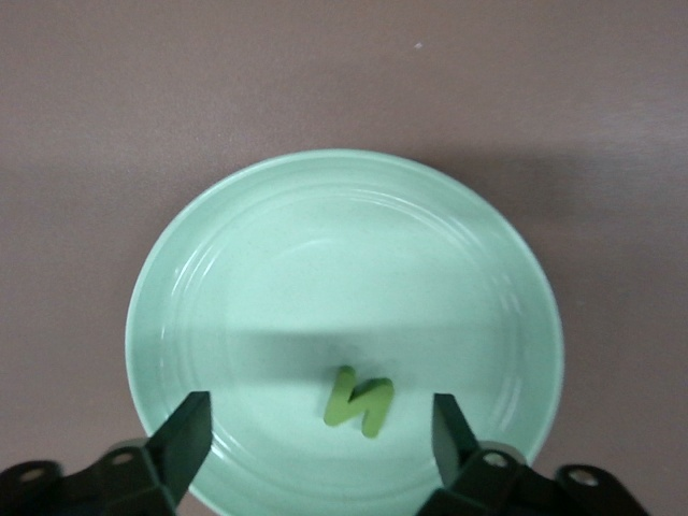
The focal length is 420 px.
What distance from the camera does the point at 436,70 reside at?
0.185 meters

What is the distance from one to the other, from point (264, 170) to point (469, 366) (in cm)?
13.5

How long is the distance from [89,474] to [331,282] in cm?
12.2

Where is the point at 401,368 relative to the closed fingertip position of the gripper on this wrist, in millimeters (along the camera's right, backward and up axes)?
(38, -47, 9)

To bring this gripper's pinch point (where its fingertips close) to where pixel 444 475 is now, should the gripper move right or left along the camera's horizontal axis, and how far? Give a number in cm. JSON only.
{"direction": "right", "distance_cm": 4.1}

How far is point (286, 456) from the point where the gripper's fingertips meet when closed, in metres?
0.077

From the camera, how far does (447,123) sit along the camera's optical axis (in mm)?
190

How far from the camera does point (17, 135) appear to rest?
0.201 metres

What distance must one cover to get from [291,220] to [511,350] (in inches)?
4.77

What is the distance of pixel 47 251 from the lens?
0.213 m

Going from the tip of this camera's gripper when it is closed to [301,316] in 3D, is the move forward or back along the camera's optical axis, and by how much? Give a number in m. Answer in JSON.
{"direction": "forward", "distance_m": 0.044}

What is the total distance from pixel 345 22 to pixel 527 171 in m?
0.106

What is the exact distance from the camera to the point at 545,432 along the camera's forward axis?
18.9 centimetres

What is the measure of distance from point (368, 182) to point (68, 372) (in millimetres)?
194

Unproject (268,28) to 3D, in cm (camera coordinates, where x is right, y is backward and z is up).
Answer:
(-3.5, -18.5, 10.5)

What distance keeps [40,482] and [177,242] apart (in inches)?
4.19

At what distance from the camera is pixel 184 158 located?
199 millimetres

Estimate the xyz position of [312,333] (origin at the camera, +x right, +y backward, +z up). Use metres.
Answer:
(-0.018, -0.210, -0.036)

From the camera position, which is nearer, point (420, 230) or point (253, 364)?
point (420, 230)

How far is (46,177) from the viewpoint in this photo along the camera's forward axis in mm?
205

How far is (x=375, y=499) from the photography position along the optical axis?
220 millimetres

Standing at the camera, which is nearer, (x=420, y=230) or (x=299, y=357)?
(x=420, y=230)

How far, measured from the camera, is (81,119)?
0.649 ft

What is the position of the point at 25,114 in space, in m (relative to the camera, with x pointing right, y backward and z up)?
(-0.155, -0.199, 0.071)
